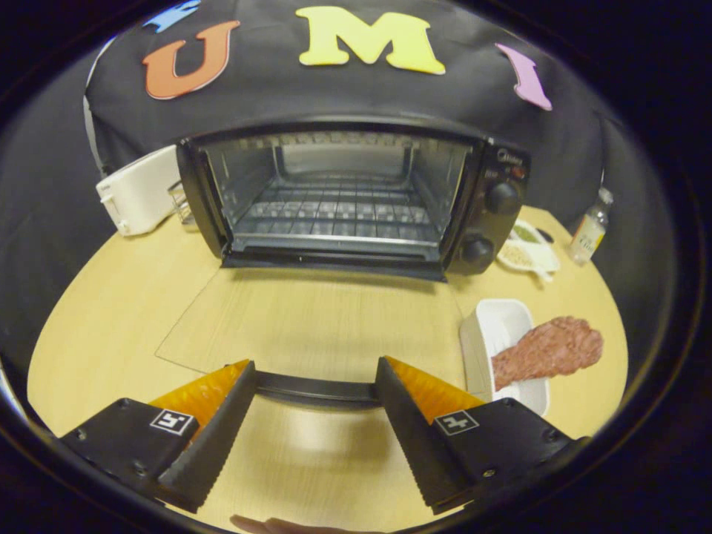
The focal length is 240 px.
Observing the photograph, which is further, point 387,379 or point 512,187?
point 512,187

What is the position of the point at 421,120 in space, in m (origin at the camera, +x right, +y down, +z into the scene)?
(0.063, -0.144, 0.163)

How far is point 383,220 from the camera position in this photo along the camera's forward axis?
32.5 centimetres

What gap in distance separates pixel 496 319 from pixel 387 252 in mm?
154

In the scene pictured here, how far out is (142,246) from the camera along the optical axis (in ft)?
1.054

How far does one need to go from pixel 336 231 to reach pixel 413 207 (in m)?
0.126

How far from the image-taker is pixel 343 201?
356mm

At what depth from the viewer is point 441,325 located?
0.248 m

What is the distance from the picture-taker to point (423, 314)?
0.259 meters

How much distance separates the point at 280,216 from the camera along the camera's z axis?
305 millimetres

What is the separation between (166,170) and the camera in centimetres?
35.4

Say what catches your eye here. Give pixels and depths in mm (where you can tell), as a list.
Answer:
- black toaster oven (351,196): 366 mm
- dark door handle (317,389)
- clear bottle (589,226)
- white toaster (139,191): 290 mm
- white tray (495,319): 222 mm

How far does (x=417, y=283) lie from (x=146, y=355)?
34.6 cm

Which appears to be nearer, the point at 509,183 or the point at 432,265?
the point at 509,183

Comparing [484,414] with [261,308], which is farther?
[261,308]

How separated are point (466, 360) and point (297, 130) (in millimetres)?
291

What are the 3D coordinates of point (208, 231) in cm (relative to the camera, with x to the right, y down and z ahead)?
(-17.2, -4.9, 24.0)

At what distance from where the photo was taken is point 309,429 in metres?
0.153
